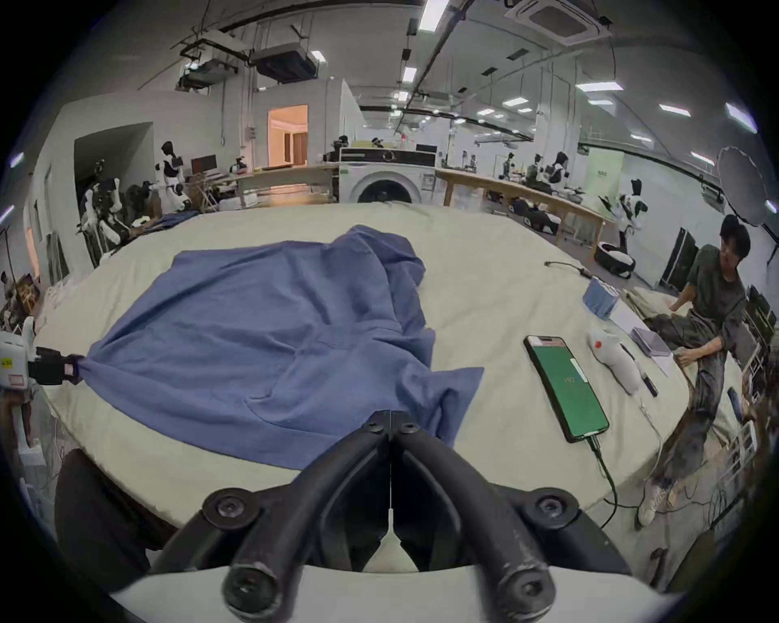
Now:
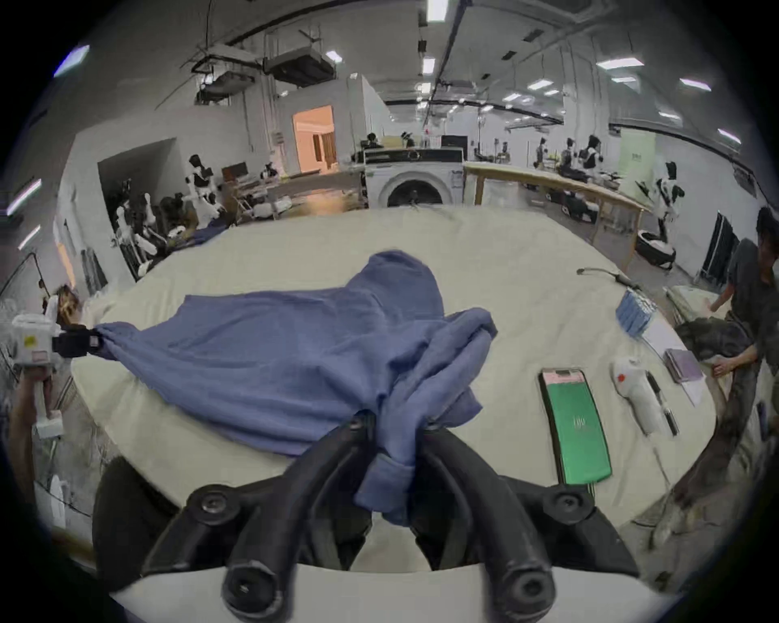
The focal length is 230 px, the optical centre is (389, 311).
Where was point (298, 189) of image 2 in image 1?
[268, 183]
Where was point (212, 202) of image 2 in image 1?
[179, 193]
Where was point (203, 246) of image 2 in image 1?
[170, 230]
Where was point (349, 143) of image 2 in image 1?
[320, 145]
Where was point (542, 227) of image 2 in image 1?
[509, 228]
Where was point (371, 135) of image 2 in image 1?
[344, 137]
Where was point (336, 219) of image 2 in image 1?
[308, 209]
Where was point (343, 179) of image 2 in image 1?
[316, 174]
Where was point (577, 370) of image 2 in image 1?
[557, 338]
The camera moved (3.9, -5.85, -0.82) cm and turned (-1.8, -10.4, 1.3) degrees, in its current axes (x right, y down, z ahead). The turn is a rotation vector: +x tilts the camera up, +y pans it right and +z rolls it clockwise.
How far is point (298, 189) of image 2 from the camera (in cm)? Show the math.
Same point in image 1: (268, 183)
Lens distortion: too large to triangulate
Estimated depth ≈ 141.8 cm
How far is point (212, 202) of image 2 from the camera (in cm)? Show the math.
Same point in image 1: (179, 193)
Lens distortion: too large to triangulate
Estimated depth ≈ 274.5 cm
